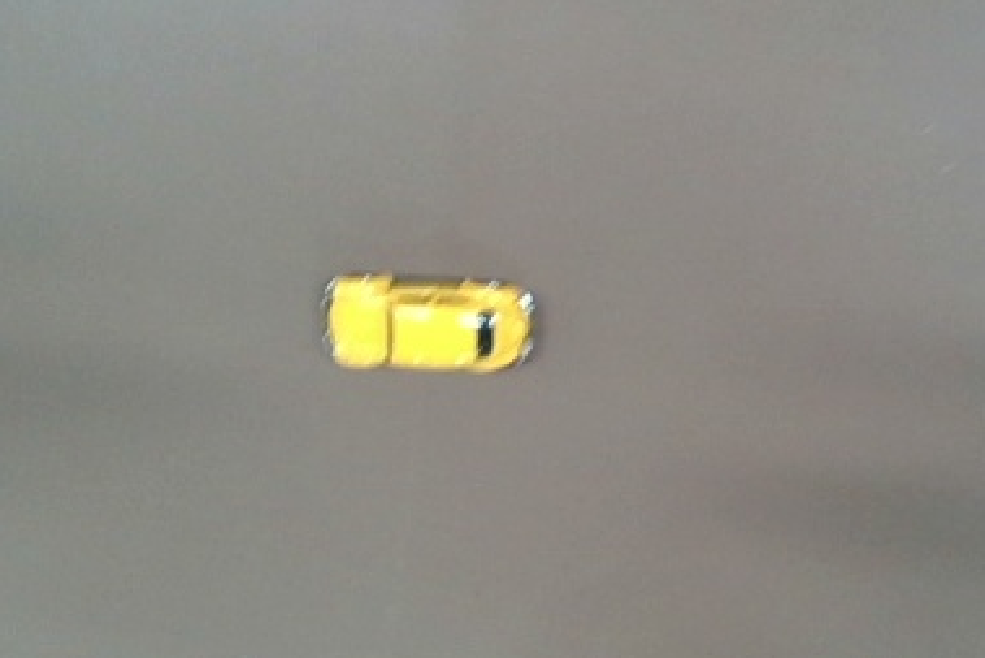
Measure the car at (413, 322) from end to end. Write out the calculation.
True size ≈ 10.9 cm
Opposite edges: (325, 319), (533, 328)
Apparent size = √((533 - 325)² + (328 - 319)²) = 208 px
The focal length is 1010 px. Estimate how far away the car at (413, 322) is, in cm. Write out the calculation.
Distance = focal length · true size / apparent size = 1010 · 10.9 / 208 = 52.9 cm
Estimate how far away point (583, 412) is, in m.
0.559
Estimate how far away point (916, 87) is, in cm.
51.4
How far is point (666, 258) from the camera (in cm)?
53.7
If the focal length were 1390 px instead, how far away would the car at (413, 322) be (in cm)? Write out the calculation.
Distance = focal length · true size / apparent size = 1390 · 10.9 / 208 = 72.8 cm
